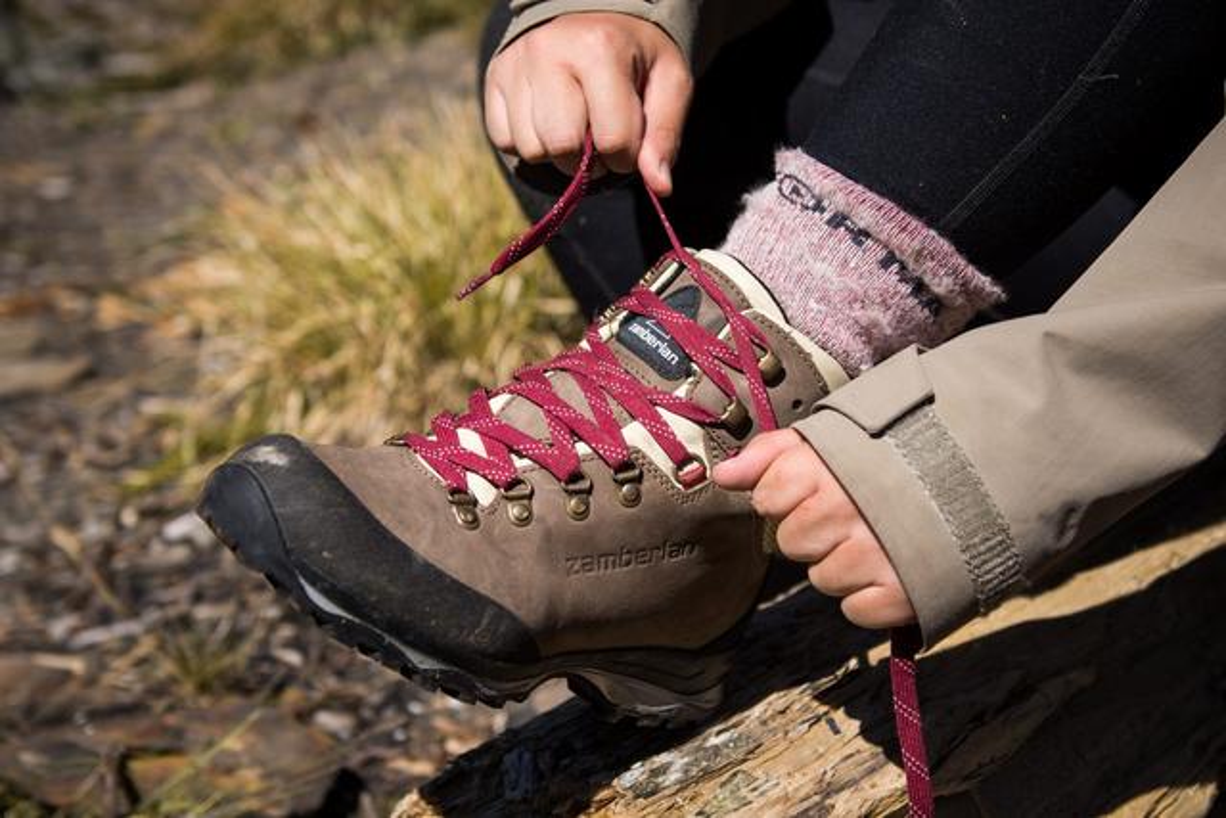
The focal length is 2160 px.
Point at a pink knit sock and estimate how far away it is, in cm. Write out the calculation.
Position in the image: (853, 265)
Edge pixels: (746, 204), (962, 326)
Size in the image = √((962 - 746)² + (326 - 204)²) = 248 px
Actual size ≈ 11.7 cm
Depth = focal length × actual size / size in the image = 2160 × 11.7 / 248 = 101.9 cm
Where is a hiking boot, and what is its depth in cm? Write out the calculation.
Position in the image: (550, 510)
Edge pixels: (297, 602), (843, 378)
Size in the image = √((843 - 297)² + (602 - 378)²) = 590 px
Actual size ≈ 27.7 cm
Depth = focal length × actual size / size in the image = 2160 × 27.7 / 590 = 101.4 cm
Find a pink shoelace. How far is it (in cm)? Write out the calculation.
Position in the image: (598, 378)
Edge pixels: (426, 462), (740, 313)
Size in the image = √((740 - 426)² + (462 - 313)²) = 348 px
Actual size ≈ 16.4 cm
Depth = focal length × actual size / size in the image = 2160 × 16.4 / 348 = 101.8 cm
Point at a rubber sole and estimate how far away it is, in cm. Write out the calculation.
Position in the image: (585, 675)
Edge pixels: (202, 518), (707, 713)
Size in the image = √((707 - 202)² + (713 - 518)²) = 541 px
Actual size ≈ 25.4 cm
Depth = focal length × actual size / size in the image = 2160 × 25.4 / 541 = 101.4 cm
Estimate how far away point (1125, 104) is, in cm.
98.2
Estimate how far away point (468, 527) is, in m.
0.997
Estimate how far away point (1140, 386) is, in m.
0.935
